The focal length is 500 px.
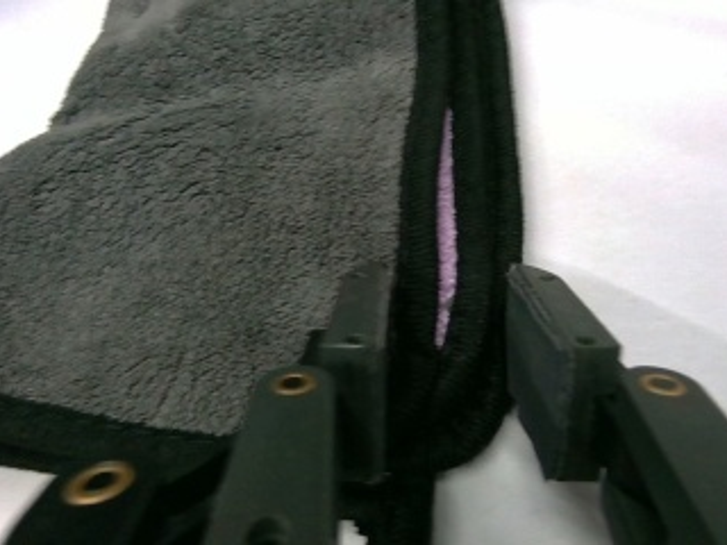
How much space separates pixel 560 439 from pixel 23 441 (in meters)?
0.113

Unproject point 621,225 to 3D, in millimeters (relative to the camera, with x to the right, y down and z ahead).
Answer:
(62, -11, 113)

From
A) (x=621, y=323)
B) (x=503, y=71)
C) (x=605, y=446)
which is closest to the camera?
(x=605, y=446)

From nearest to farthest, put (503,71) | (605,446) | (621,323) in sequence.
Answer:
(605,446), (621,323), (503,71)

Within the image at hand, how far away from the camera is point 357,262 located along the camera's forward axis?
0.108m

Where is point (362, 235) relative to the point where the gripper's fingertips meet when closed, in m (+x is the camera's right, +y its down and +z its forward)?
(-0.018, -0.015, 0.001)

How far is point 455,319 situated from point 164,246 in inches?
3.29

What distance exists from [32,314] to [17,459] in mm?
39

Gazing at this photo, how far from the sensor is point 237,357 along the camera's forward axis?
10.9cm

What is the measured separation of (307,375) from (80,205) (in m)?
0.115

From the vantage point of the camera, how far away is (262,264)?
0.120 m

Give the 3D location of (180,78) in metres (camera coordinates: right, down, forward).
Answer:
(-0.062, -0.067, 0.174)

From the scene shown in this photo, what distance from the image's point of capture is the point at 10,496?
4.81 inches

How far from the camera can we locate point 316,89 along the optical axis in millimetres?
155

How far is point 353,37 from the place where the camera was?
16.4 centimetres

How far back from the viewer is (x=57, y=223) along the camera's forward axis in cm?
14.9

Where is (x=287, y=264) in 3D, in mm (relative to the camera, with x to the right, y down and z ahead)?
(-18, -2, 117)

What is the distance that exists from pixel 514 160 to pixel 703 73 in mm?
61

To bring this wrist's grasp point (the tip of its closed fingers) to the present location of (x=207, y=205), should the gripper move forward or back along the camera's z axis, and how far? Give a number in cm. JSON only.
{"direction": "forward", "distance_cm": 2.7}

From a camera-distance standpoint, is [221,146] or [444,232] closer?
[444,232]

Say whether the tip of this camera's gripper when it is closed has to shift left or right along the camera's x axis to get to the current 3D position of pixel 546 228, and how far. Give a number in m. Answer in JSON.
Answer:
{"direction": "right", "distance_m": 0.027}

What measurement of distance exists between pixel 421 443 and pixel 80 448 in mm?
73

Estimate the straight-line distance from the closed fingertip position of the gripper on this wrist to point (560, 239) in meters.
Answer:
0.034

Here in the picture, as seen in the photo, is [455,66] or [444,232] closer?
[444,232]

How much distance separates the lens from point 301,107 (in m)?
0.152

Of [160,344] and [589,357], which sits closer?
[589,357]

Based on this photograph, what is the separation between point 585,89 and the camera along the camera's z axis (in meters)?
0.136
